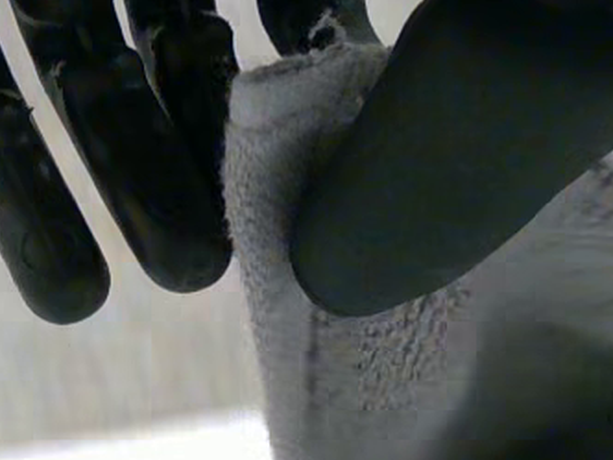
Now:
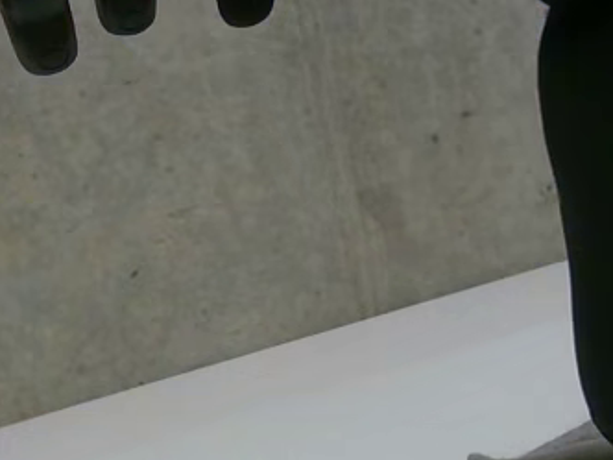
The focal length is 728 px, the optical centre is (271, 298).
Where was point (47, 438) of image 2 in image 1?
out of view
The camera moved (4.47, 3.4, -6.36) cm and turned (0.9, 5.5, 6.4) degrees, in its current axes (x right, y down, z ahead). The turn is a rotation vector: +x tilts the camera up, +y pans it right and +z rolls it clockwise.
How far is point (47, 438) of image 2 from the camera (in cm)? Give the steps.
In image 1: out of view, so can't triangulate
Depth by eye ≈ 57.7 cm
